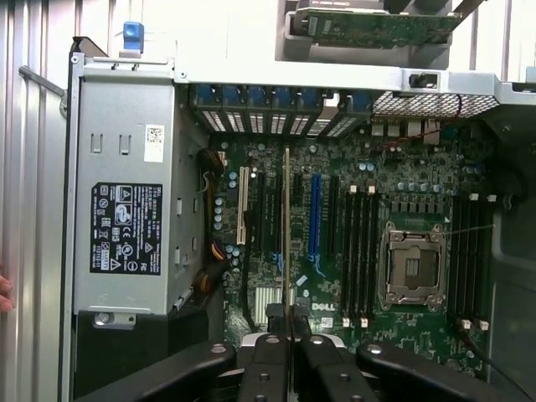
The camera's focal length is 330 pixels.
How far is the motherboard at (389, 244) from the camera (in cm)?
38.1
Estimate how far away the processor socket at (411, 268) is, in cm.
37.6
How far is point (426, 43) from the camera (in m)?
0.353
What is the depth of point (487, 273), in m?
0.378
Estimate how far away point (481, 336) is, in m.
0.379
